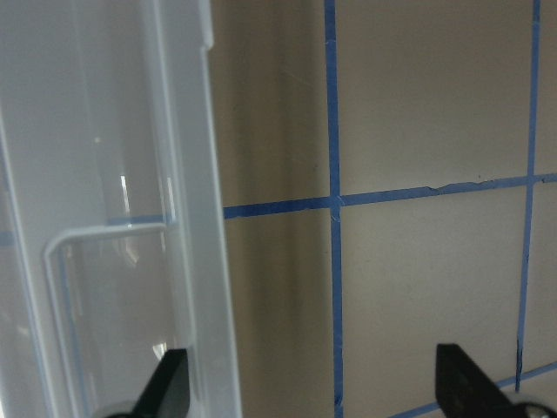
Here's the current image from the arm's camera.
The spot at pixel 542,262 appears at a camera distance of 46.3 cm.
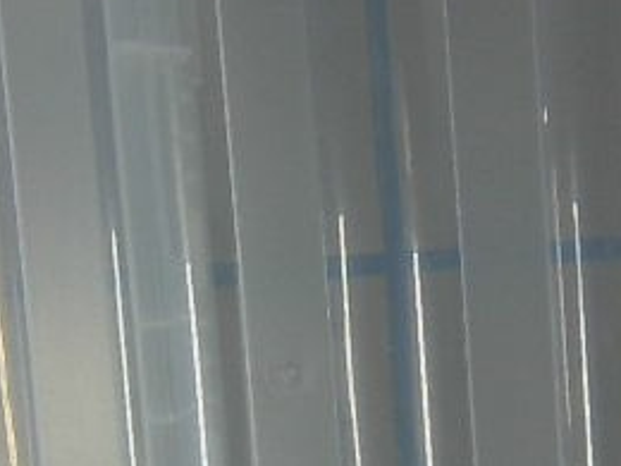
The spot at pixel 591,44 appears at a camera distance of 46.5 cm.
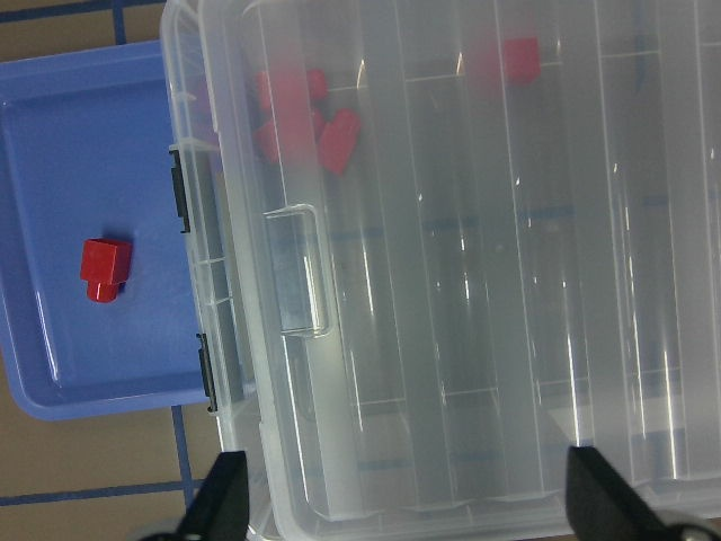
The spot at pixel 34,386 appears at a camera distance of 49.5 cm.
